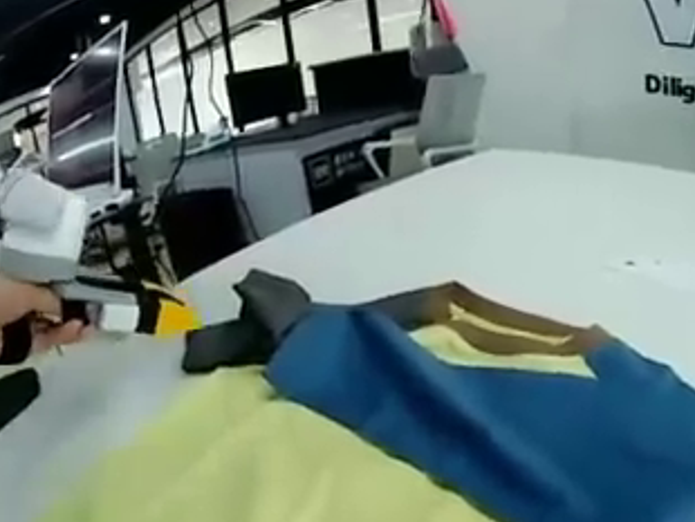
(1) What depth does the camera see the dark sleeve at (247, 314) at, in mm?
Solution: 388mm.
(2) Which sits in front relative to the camera, the template sheet at (256, 507) or the spot at pixel (563, 97)?
Solution: The template sheet at (256, 507).
(3) depth of the spot at pixel (581, 364)
I need it in mm.
Solution: 281mm.
(4) Please report the distance between the lens and the spot at pixel (545, 113). I need it in mm.
Solution: 2439mm.
(5) How much distance separates the camera from the spot at pixel (687, 424), in mm?
Solution: 207mm.
